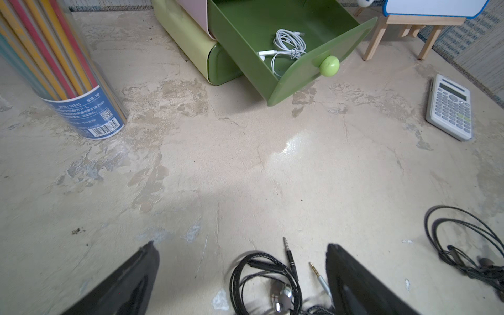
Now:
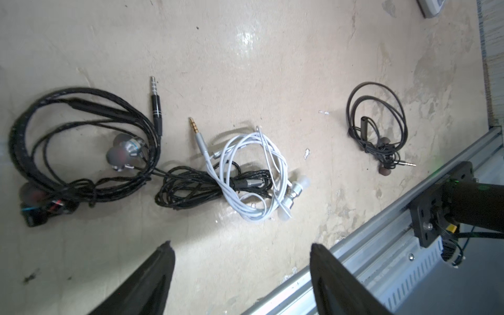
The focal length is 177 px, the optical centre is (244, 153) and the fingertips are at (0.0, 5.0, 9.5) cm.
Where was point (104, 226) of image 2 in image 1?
out of view
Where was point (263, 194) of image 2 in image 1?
out of view
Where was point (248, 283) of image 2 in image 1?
out of view
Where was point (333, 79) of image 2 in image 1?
[402, 211]
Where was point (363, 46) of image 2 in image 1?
[416, 178]
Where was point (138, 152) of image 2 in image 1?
[292, 297]
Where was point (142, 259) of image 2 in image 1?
out of view
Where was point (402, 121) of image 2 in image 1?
[495, 240]
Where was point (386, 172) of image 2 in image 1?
out of view
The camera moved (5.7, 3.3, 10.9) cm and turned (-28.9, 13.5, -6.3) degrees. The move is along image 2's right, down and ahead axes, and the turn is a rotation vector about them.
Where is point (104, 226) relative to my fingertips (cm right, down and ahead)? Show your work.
Same point in image 1: out of view, so can't triangulate
Depth ≈ 11.9 cm
Right of the camera ≈ -9.4 cm
Down from the camera ≈ 4.7 cm
Offset = (right, down, depth) - fingertips = (-9.4, 4.7, 11.9) - (0.0, 5.0, 9.5) = (-9.4, -0.3, 2.4) cm
If I closed now, would that point be between the fingertips? no
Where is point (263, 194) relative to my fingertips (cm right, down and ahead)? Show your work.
Same point in image 1: out of view, so can't triangulate
Depth ≈ 15.4 cm
Right of the camera ≈ 1.7 cm
Down from the camera ≈ 3.4 cm
Offset = (right, down, depth) - fingertips = (1.7, 3.4, 15.4) - (0.0, 5.0, 9.5) = (1.7, -1.6, 5.9) cm
If I closed now, would that point be between the fingertips? no
